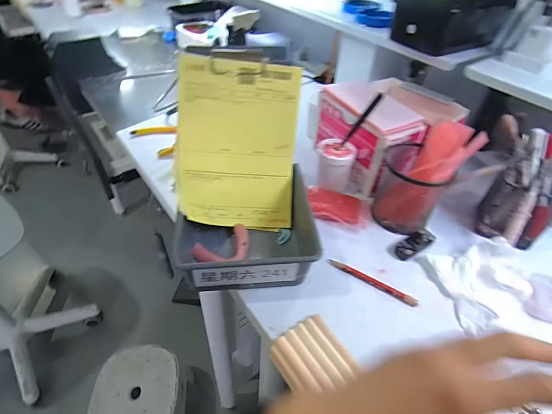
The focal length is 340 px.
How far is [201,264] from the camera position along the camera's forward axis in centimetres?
34.8

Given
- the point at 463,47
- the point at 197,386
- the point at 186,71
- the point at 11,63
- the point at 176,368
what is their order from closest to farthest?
the point at 186,71 → the point at 463,47 → the point at 176,368 → the point at 197,386 → the point at 11,63

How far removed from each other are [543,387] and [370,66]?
60.2 centimetres

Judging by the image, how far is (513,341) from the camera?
0.204 m

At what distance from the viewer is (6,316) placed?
3.532 ft

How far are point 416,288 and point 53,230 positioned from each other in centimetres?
208.2

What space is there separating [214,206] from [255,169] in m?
0.074

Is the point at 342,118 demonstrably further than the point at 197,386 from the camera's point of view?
No

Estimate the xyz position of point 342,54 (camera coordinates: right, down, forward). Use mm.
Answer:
(137, -316, 694)

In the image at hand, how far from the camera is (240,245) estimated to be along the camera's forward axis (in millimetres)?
426

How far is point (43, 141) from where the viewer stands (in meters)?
2.035

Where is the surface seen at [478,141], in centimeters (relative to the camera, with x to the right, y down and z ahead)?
(24.0, -7.7, 39.8)

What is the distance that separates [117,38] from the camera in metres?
1.016

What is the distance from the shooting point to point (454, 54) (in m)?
0.528

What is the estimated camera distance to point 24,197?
177.0 cm

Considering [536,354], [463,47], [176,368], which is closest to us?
[536,354]

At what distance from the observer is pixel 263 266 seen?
362mm

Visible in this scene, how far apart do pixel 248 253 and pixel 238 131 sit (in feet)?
0.521

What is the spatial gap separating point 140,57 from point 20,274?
105.4 cm

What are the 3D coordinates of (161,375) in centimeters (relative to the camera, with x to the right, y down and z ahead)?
(-31.7, 46.6, 93.0)

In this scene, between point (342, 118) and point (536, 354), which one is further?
point (342, 118)

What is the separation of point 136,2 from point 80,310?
3.968 ft

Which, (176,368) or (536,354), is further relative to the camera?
(176,368)
